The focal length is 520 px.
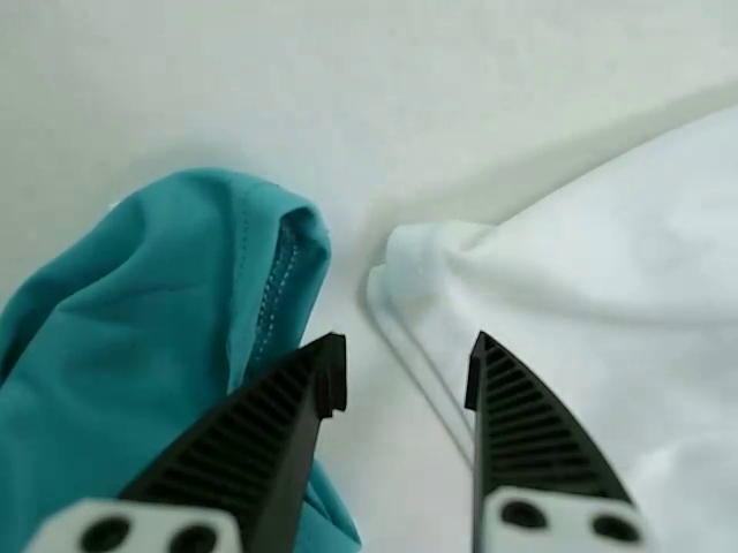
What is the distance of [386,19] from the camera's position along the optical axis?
0.416ft

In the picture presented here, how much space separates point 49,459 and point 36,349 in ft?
0.098

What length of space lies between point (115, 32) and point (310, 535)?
0.515 ft

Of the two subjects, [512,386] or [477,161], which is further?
[477,161]

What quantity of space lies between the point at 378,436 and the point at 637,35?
138 millimetres

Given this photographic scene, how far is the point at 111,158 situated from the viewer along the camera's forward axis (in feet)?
0.458

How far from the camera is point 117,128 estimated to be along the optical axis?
5.38 inches

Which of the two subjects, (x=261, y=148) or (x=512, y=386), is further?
(x=261, y=148)

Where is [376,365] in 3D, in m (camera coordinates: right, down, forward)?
(0.002, 0.029, 0.165)

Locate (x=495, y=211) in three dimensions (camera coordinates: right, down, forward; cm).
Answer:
(3.5, -1.8, 14.5)

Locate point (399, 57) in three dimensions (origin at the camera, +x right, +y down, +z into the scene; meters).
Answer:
(0.007, -0.054, 0.130)

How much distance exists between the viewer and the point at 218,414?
9.8 cm

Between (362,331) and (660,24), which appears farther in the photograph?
(362,331)

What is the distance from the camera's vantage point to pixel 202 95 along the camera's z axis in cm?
13.4

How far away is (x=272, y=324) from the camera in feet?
0.457

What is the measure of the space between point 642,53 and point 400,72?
60 mm

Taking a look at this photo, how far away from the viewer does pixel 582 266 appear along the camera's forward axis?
14.9 centimetres

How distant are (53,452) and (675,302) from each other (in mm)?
179

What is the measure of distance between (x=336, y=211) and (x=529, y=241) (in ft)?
0.182

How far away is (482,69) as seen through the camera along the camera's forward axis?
131 mm

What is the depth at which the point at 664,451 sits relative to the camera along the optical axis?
6.80 inches
